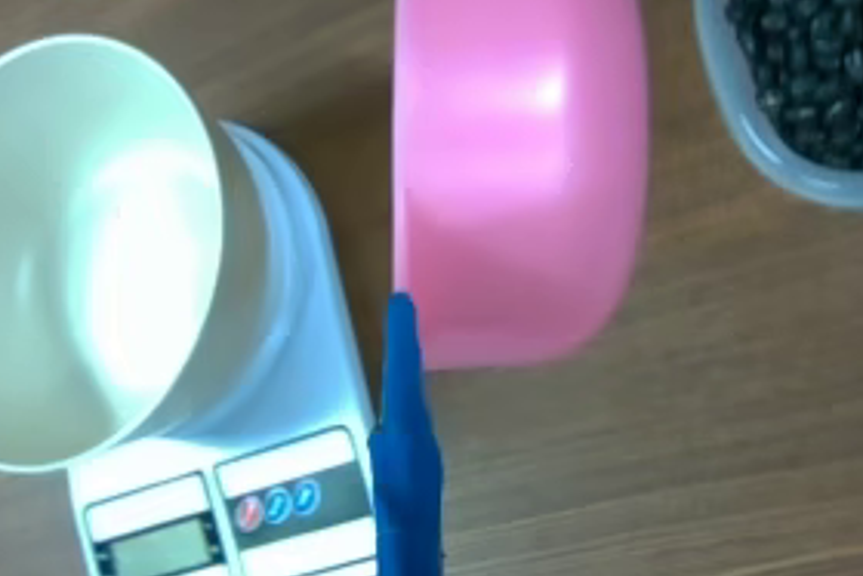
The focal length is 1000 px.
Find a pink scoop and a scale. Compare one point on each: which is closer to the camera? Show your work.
Pink scoop: at (522, 72), depth ≈ 12.3 cm
Scale: at (223, 509), depth ≈ 42.5 cm
Compare the depths: 12.3 < 42.5
Closer: pink scoop
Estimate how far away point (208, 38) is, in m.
0.486
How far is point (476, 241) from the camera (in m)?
0.123
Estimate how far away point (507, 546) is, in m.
0.395
